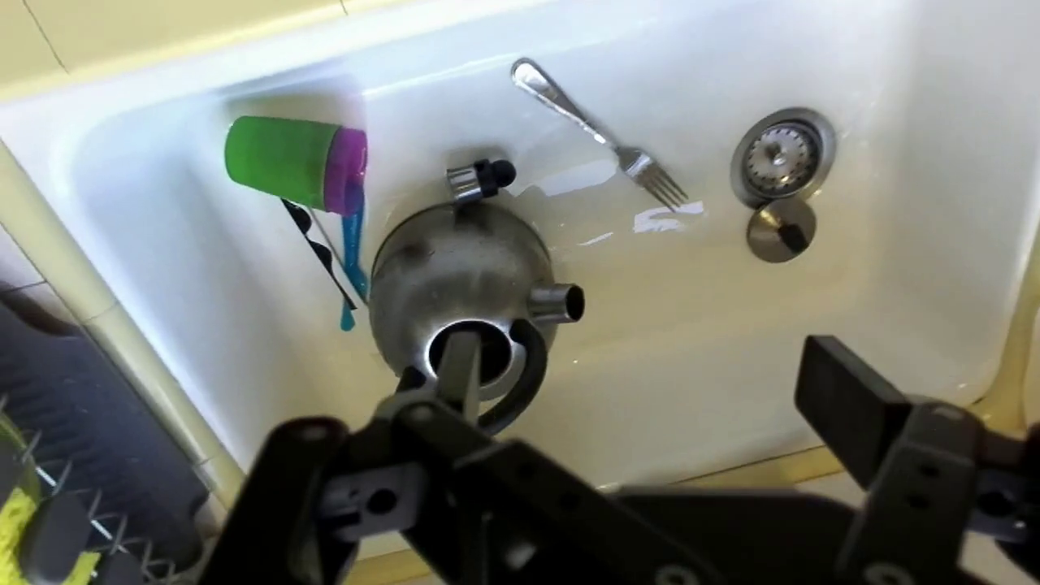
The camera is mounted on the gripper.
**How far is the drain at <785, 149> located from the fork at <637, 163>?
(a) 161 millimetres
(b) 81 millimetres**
a

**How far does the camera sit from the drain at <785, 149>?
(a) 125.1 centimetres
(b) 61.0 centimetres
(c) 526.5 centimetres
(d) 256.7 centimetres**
b

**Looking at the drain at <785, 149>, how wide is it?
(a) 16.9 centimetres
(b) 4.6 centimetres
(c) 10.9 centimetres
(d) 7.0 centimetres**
c

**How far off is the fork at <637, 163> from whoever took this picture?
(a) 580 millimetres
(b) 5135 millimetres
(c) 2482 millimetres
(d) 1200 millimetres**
a

